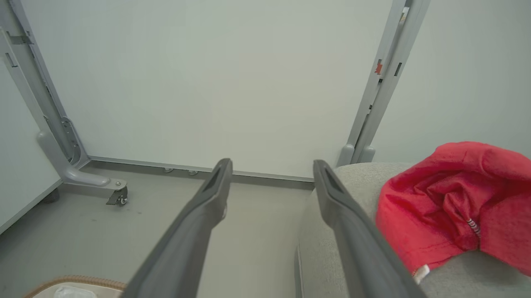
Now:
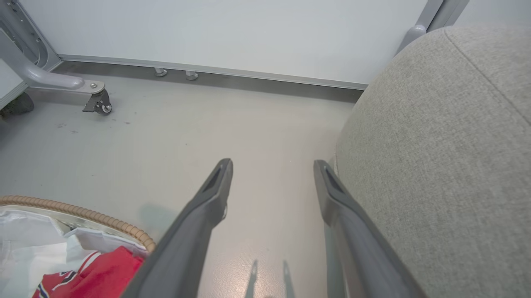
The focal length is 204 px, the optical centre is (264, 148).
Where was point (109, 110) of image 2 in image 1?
[125, 202]
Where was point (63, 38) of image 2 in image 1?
[97, 146]
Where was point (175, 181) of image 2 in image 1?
hidden
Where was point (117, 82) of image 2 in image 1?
[132, 177]
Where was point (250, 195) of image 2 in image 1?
[238, 273]
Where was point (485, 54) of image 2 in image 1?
[350, 189]
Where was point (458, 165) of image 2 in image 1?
[335, 247]
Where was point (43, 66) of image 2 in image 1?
[74, 164]
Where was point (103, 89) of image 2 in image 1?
[125, 186]
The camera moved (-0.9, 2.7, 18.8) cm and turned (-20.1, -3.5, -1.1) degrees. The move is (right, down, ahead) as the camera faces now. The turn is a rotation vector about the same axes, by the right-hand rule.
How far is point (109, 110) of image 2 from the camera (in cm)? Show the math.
Match in image 1: (125, 202)
Lens distortion: small
With the camera's turn undone = (125, 202) rotated by (20.1, 3.5, 1.1) degrees = (146, 126)
Parallax in x = 146 − 109 = 37 px
Pixels from centre = 146 − 264 = -118 px
Depth = (focal length × move right − pixels from centre × move ahead) / parallax = (204 × (-0.9) − (-118) × 18.8) / 37 = (-183.6 − (-2218.4)) / 37 = 2034.8 / 37 = 55.0 cm
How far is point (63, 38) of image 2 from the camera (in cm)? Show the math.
Match in image 1: (97, 146)
Lens distortion: too large to triangulate
Depth ≈ 53.2 cm
